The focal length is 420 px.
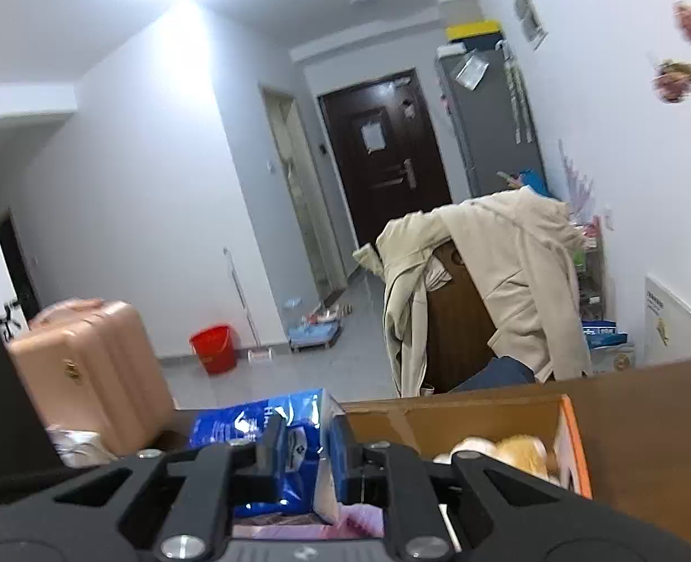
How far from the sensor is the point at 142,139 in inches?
108.36

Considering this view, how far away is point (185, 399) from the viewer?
8.504 feet

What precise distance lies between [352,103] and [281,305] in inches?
106.28

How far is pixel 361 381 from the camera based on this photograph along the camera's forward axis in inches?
89.96

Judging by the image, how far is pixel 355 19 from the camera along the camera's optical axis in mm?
3661

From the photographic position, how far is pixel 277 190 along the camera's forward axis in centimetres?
323.9

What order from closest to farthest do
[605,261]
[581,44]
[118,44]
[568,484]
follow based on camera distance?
[568,484]
[581,44]
[605,261]
[118,44]

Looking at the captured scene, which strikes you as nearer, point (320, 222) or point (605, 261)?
point (605, 261)

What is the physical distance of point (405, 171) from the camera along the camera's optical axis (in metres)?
4.50

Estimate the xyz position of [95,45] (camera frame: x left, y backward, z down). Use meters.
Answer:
(1.854, -2.407, -1.906)

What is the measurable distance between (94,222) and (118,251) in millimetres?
369

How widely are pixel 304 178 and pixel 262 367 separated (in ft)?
6.71

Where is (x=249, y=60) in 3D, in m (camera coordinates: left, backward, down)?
(0.770, -3.153, -1.925)

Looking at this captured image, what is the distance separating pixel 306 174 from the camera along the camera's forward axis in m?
4.06

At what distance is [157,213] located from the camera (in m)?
2.90

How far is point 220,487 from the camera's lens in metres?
0.07

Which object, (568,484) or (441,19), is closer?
(568,484)

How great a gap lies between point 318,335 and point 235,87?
6.435 feet

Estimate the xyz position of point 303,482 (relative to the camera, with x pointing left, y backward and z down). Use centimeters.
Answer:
(1.3, -12.4, 6.6)

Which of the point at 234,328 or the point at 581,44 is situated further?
the point at 234,328

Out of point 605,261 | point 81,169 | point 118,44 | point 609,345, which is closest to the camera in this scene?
point 609,345

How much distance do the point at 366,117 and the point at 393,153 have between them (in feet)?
1.67

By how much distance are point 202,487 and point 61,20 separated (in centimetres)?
313.1
